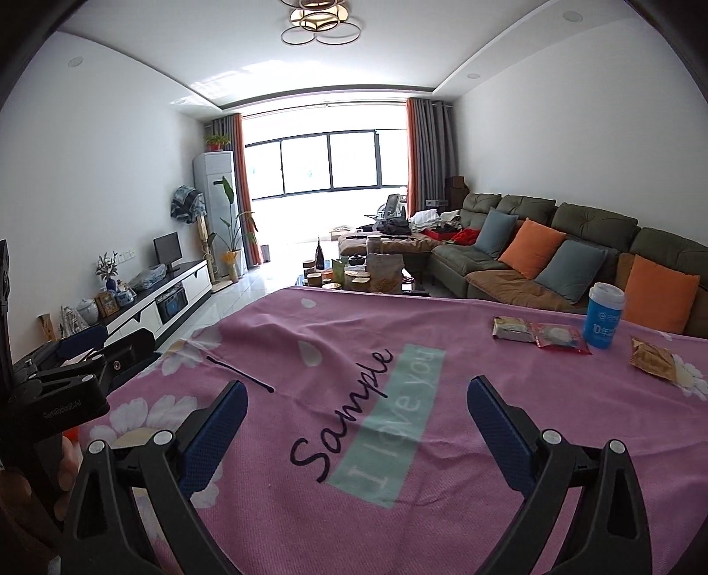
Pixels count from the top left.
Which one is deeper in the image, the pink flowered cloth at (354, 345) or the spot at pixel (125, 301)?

My answer is the spot at pixel (125, 301).

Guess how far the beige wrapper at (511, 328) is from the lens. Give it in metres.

Depth: 0.299 m.

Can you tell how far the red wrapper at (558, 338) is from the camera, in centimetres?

Its depth is about 27.4 cm.

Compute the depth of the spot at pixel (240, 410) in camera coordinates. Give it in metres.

0.097 m from the camera.

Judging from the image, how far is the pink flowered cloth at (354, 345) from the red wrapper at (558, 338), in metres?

0.261 m or so.

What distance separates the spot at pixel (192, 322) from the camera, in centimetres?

Close to 213.2 cm.

